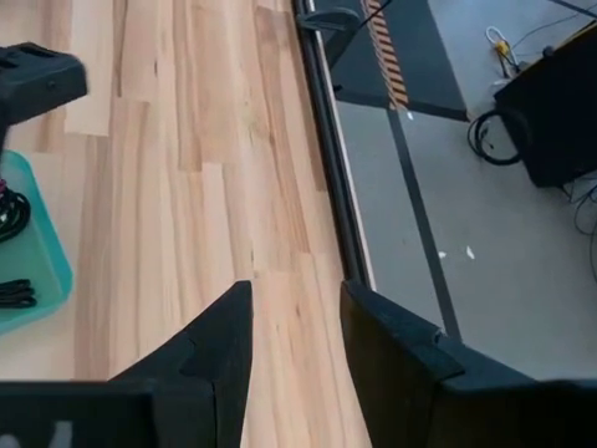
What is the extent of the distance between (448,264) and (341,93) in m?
0.884

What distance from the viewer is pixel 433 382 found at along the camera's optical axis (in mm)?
63

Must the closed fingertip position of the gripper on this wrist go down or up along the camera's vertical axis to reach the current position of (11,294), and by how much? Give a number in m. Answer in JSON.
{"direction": "down", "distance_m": 0.036}

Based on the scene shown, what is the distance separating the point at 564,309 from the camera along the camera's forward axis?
197.7 centimetres

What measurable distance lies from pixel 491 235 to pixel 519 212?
0.288 metres

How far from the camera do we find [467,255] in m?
1.816

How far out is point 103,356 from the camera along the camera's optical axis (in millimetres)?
320

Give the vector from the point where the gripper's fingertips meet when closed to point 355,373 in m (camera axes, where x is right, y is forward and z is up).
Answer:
(0.012, -0.014, -0.016)

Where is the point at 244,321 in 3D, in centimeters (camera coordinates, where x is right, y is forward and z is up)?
(-1.1, 8.1, -2.0)

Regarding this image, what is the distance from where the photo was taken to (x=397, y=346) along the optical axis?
0.242 feet

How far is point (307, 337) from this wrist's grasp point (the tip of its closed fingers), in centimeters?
31.9

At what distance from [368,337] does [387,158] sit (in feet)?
5.931

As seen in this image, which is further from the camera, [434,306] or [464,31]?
[464,31]

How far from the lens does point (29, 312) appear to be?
0.275m

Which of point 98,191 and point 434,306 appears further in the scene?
point 434,306

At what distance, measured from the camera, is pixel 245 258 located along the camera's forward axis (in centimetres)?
41.4

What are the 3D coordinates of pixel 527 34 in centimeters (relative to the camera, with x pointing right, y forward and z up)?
(159.1, 293.4, 132.2)

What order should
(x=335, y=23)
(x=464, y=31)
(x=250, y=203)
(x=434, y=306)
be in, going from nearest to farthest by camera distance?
(x=250, y=203) → (x=335, y=23) → (x=434, y=306) → (x=464, y=31)

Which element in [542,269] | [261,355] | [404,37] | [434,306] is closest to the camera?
[261,355]

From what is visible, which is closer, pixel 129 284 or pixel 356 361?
pixel 356 361

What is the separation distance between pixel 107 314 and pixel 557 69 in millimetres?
2361

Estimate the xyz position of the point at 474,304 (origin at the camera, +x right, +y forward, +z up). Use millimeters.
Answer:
(726, 1729, -334)

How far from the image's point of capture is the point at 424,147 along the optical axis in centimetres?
197.3

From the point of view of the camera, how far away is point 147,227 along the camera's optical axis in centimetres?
37.7

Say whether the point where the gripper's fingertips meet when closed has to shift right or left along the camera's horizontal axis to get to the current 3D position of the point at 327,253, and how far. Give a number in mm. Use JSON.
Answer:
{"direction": "right", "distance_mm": 31}

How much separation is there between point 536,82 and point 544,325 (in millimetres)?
1197

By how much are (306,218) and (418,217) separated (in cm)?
139.9
